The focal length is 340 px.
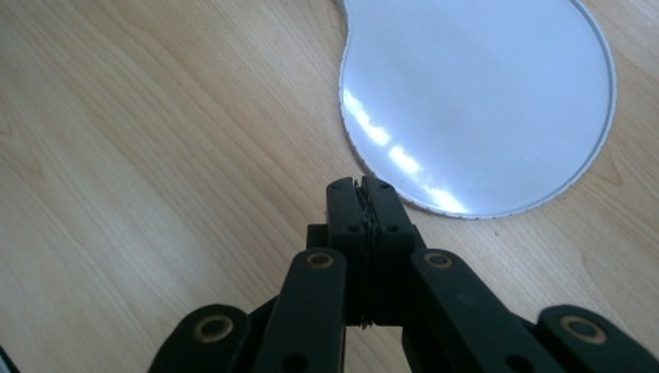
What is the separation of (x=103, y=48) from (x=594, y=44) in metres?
0.34

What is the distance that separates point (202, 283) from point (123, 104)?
0.466 ft

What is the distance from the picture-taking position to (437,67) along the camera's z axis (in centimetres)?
21.7

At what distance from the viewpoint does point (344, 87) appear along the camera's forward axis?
0.22m

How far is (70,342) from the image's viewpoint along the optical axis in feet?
0.76

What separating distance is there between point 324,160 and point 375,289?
15.2 centimetres

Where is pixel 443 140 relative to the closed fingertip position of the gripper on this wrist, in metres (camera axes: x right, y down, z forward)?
(0.064, -0.038, 0.100)

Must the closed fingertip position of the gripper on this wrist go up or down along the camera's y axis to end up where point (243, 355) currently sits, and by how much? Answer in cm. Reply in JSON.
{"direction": "down", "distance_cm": 1.8}

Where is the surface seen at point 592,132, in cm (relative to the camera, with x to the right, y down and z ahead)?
(16.1, -3.3, 20.4)

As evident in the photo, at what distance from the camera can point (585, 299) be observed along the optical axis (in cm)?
20.7

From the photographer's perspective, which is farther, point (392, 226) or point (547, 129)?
point (547, 129)

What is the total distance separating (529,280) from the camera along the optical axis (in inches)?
8.30

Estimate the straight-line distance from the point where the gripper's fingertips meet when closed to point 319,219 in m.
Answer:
0.11

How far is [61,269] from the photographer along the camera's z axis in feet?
0.78

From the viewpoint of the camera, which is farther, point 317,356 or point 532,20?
point 532,20

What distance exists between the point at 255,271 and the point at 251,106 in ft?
0.37

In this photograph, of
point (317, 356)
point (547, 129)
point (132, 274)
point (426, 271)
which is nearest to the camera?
point (317, 356)

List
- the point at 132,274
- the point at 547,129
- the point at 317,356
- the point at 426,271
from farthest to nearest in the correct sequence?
the point at 132,274 → the point at 547,129 → the point at 426,271 → the point at 317,356

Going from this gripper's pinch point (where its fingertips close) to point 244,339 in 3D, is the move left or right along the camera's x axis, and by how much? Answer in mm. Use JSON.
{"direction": "left", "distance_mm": 22}

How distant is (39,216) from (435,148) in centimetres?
28.3

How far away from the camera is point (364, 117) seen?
0.22 metres

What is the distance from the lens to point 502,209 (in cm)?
20.5

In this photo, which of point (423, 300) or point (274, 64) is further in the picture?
point (274, 64)

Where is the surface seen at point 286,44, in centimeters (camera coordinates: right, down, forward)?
(-2.9, -10.1, 23.7)

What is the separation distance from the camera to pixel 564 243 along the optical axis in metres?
0.21

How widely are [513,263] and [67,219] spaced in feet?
1.01

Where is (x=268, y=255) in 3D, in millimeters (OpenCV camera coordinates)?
(-40, 46, 226)
